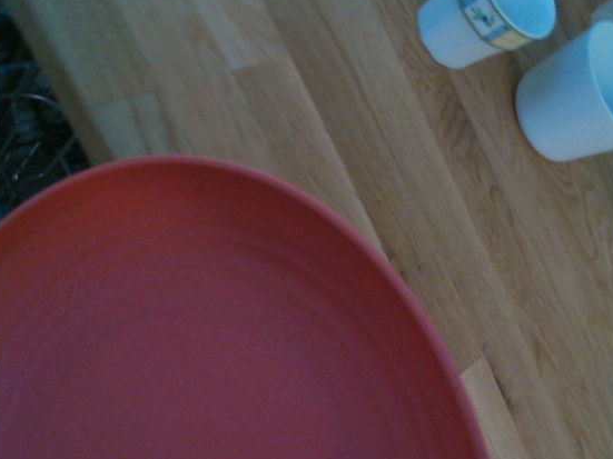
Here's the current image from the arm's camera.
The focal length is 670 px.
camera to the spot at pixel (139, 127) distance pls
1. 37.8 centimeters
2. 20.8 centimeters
1. 37.8 centimeters
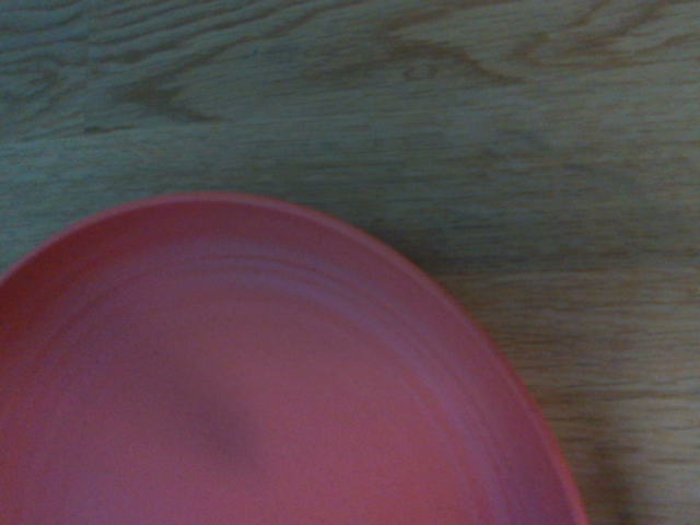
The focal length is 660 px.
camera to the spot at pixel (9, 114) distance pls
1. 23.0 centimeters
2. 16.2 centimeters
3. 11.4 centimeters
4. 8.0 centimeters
1. 23.0 centimeters
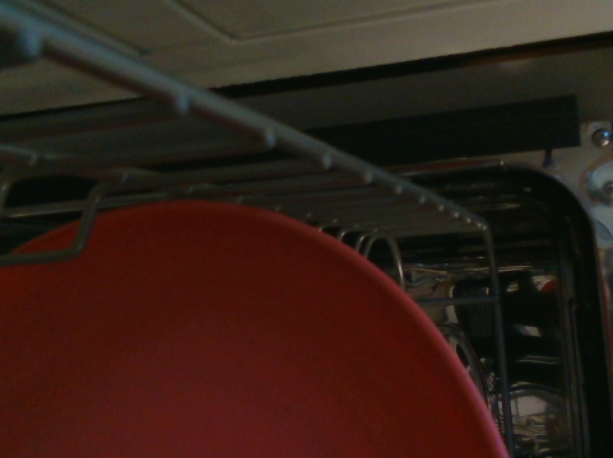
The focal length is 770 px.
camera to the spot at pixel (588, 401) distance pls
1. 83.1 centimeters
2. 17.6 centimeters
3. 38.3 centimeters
3. 38.3 centimeters
